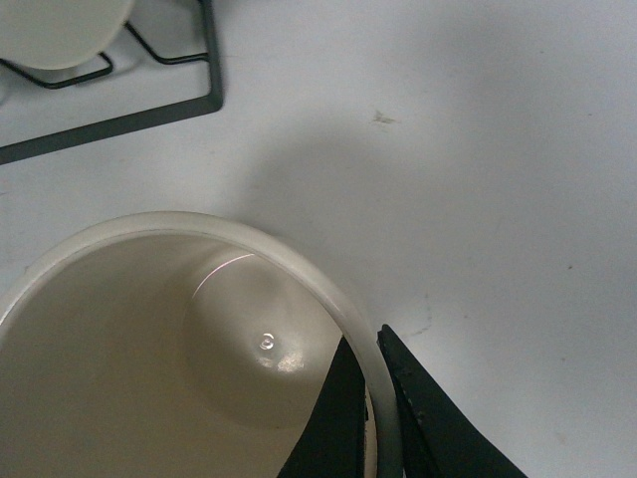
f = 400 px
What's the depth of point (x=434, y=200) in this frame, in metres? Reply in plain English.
The scene depth at point (x=434, y=200) is 0.176 m.
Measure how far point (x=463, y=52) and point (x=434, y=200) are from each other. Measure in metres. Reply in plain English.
Point (x=463, y=52) and point (x=434, y=200) sit about 0.073 m from each other.
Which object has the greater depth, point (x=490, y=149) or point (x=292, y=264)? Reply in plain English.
When point (x=490, y=149) and point (x=292, y=264) are compared by camera distance, the farther is point (x=490, y=149).
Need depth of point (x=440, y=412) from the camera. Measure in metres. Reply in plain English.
The range from the camera to point (x=440, y=412) is 0.069 m.
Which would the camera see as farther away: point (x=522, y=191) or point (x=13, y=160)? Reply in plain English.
Between point (x=522, y=191) and point (x=13, y=160), the greater distance from the camera belongs to point (x=13, y=160).
